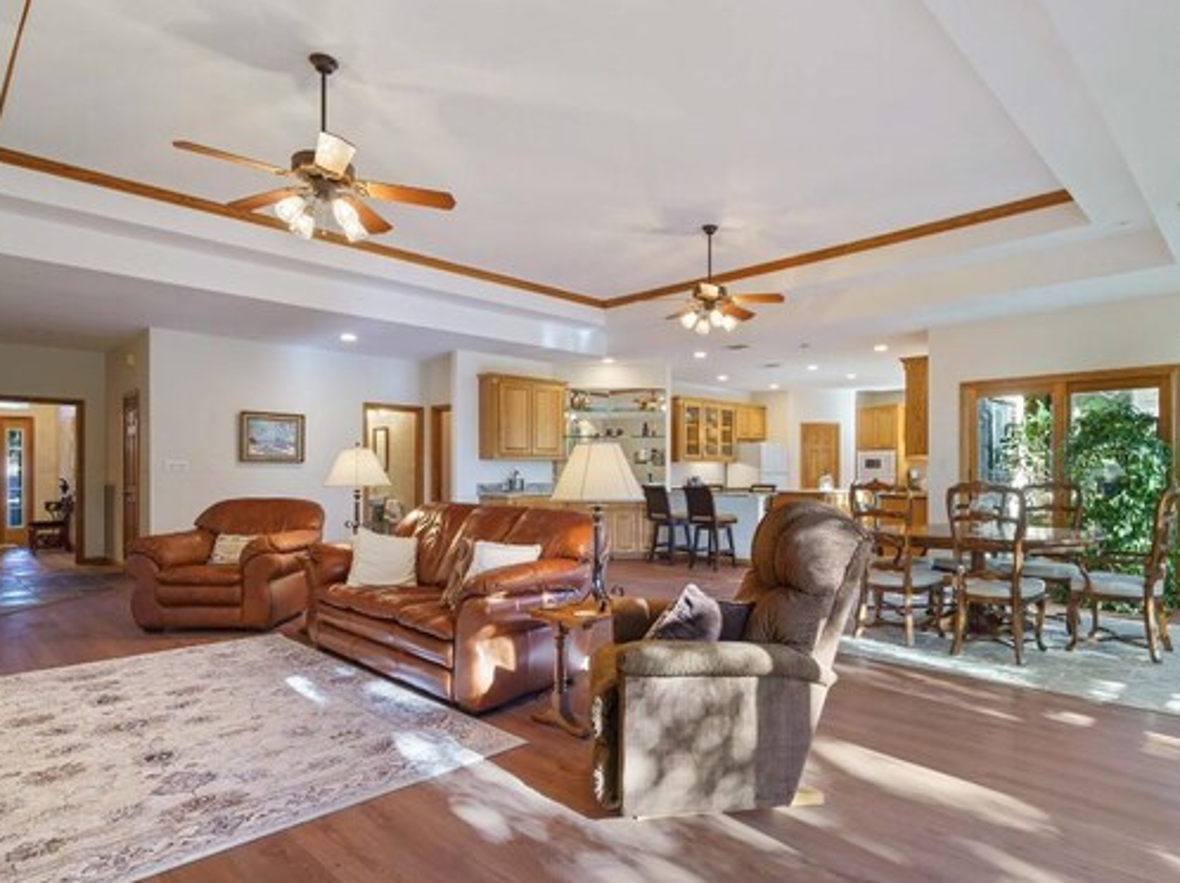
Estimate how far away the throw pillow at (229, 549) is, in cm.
520.3
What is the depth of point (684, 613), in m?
2.52
